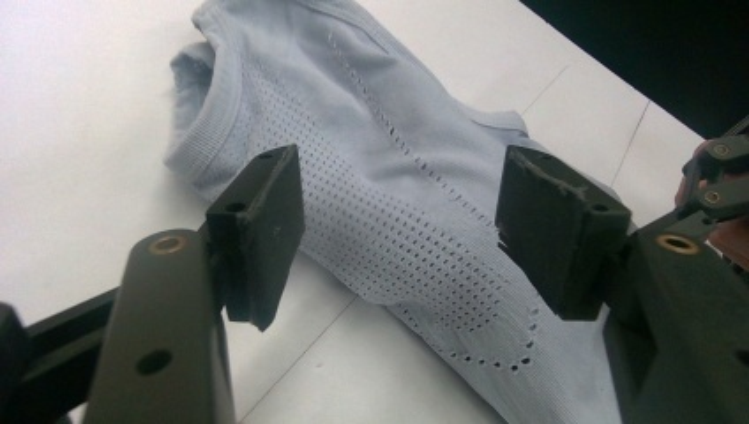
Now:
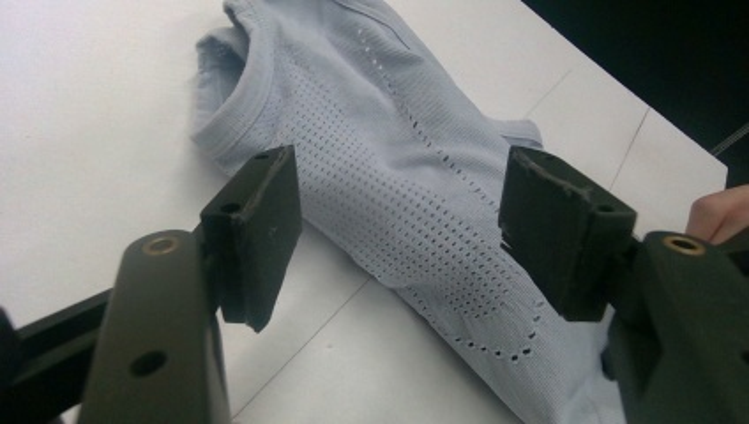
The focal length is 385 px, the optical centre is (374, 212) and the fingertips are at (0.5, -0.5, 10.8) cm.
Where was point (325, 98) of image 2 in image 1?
[296, 112]
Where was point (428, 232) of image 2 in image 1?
[410, 246]
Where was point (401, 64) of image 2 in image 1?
[374, 67]
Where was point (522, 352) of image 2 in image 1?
[521, 362]
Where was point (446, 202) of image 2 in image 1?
[426, 213]
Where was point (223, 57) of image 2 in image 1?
[202, 72]
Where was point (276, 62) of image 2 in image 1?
[244, 78]
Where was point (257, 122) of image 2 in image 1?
[226, 143]
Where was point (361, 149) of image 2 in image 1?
[337, 162]
